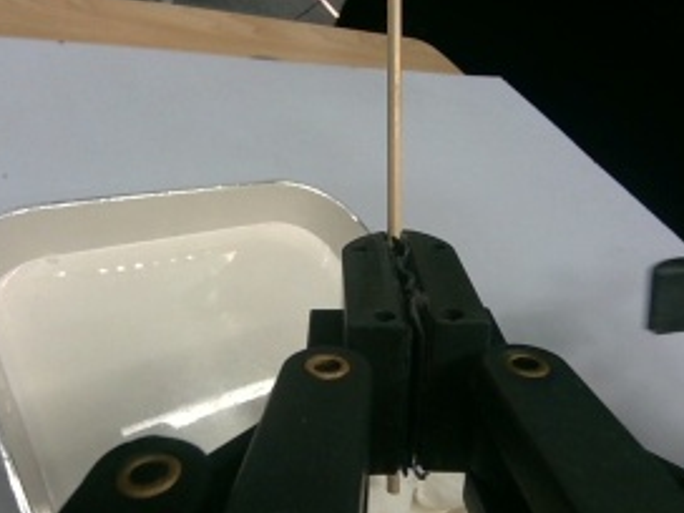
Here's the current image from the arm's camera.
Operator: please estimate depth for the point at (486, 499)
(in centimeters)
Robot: Close to 7.4 centimeters.
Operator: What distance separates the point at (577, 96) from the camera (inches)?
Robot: It's roughly 35.0 inches from the lens.
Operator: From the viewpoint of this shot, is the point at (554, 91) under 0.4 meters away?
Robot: no
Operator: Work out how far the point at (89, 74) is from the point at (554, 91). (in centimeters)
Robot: That's roughly 84.0 centimeters.
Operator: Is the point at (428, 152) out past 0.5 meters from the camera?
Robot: no
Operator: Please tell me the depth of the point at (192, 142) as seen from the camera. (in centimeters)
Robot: It's 26.1 centimeters away.
